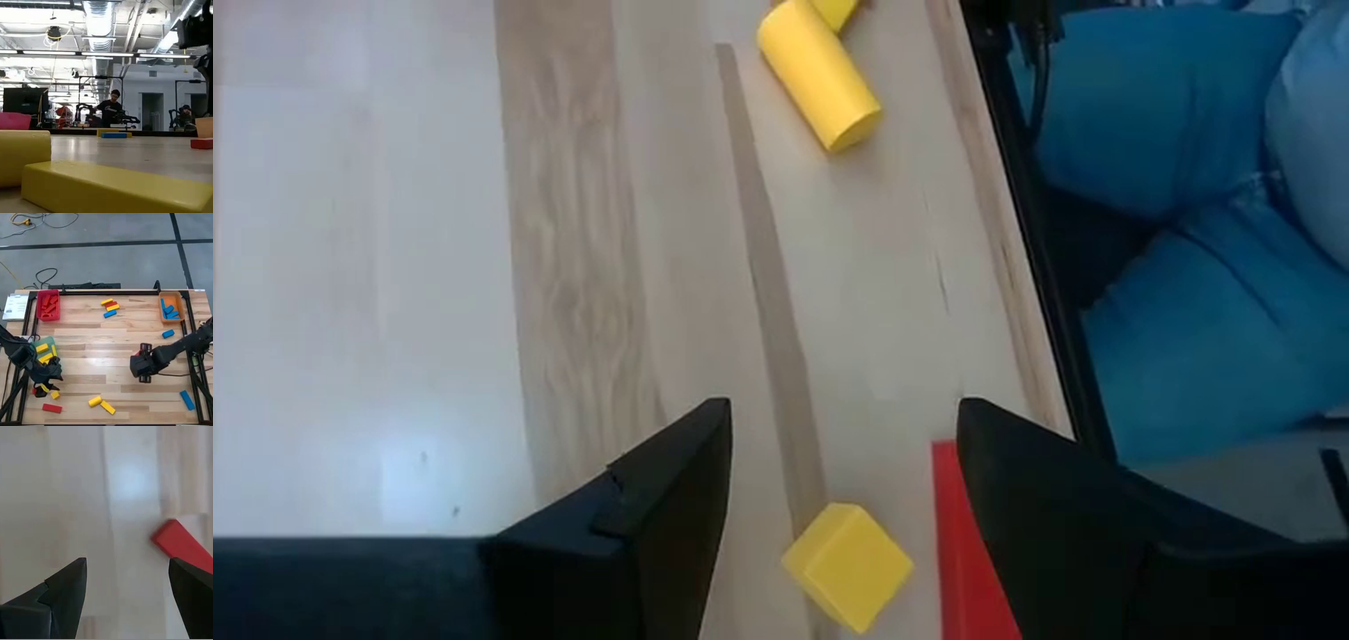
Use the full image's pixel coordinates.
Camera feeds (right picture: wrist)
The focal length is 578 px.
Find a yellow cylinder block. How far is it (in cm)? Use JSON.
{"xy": [817, 76], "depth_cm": 23.8}
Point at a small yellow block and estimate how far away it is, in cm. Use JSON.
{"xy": [847, 567], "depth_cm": 18.8}
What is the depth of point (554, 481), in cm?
19.6
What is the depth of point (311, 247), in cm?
19.0
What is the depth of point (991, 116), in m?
0.298
